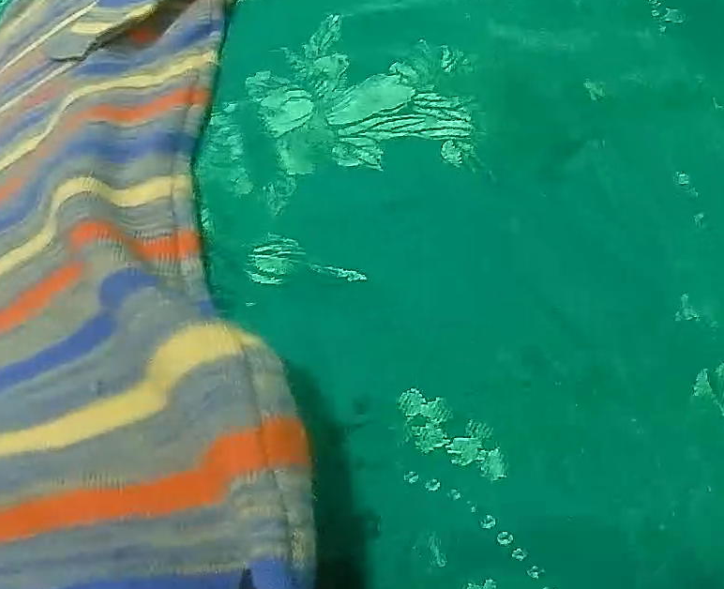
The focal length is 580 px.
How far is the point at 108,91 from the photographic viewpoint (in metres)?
0.23

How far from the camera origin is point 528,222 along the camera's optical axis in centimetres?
13.4

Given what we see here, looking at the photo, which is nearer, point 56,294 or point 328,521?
point 328,521

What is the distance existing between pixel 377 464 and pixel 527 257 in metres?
0.06

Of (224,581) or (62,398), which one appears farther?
(62,398)

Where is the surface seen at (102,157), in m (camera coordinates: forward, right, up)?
(0.197, -0.094, 0.056)

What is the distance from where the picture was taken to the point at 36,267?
0.17 m

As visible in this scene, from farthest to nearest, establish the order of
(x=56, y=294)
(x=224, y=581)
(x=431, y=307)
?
(x=56, y=294) > (x=431, y=307) > (x=224, y=581)

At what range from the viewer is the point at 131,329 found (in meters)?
0.14

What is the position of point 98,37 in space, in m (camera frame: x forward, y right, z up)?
(0.266, -0.133, 0.147)

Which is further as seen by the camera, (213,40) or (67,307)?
(213,40)

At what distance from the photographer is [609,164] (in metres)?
0.14

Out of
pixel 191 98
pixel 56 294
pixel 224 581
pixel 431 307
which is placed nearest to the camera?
pixel 224 581

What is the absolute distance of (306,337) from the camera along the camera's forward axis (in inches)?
5.26

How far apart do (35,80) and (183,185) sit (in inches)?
7.44

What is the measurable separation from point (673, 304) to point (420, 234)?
0.203 feet

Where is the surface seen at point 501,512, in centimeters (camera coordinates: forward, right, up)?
(10.0, 2.7, -4.0)

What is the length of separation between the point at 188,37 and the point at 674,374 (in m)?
0.23

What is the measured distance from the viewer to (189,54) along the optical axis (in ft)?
0.74

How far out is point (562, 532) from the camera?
0.10 m

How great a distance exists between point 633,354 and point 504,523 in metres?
0.04

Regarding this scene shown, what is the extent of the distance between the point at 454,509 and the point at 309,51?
16.7cm

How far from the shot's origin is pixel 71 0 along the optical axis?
0.34 m
